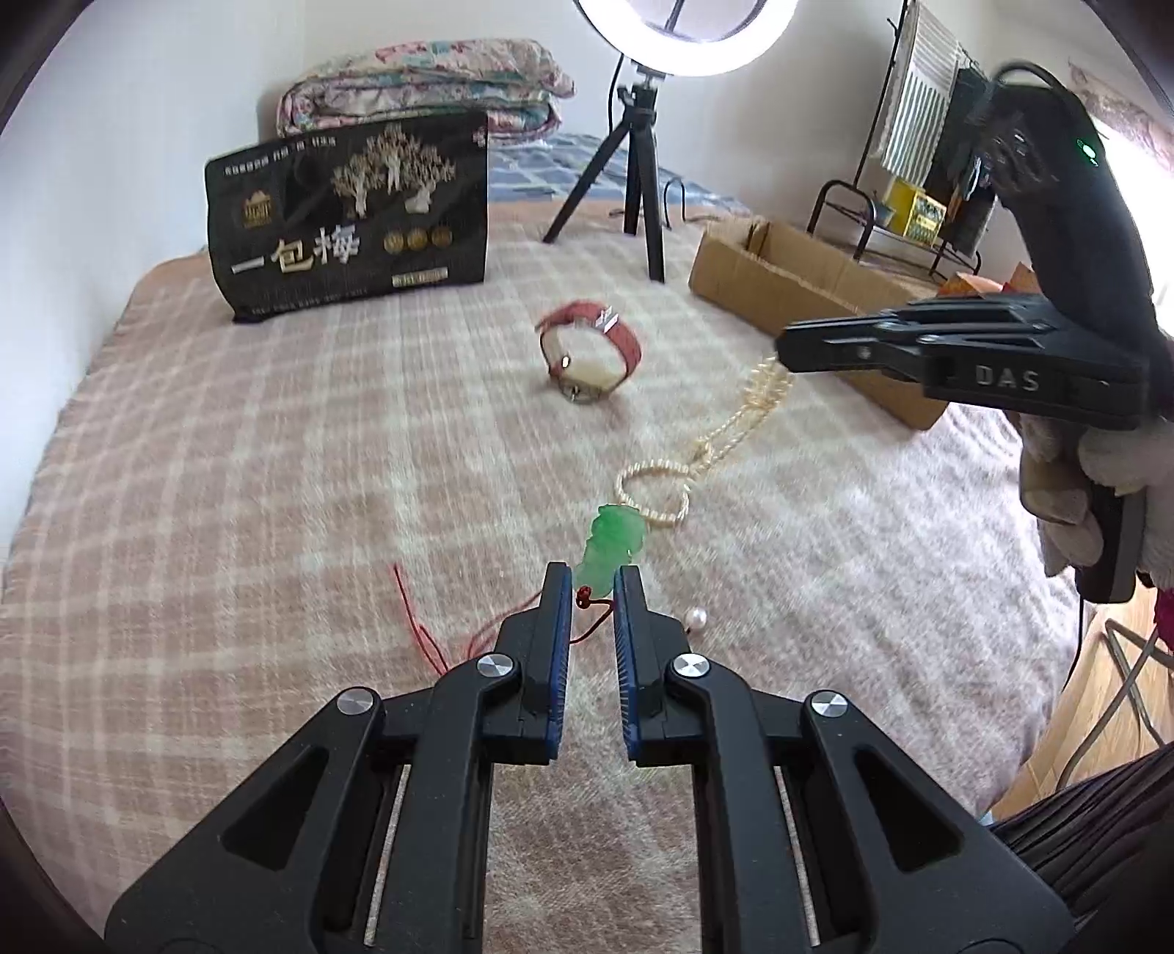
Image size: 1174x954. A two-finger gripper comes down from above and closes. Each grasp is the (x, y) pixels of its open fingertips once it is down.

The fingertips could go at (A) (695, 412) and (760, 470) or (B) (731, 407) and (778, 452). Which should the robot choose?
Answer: A

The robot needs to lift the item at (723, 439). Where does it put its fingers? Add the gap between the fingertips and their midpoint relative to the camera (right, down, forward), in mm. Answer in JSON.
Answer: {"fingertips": [[713, 424], [740, 457]], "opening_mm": 29, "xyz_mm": [81, -13, 257]}

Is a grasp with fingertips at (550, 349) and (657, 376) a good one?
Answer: No

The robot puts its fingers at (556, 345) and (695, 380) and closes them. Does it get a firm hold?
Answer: No

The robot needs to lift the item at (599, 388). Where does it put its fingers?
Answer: [[519, 337], [655, 373]]

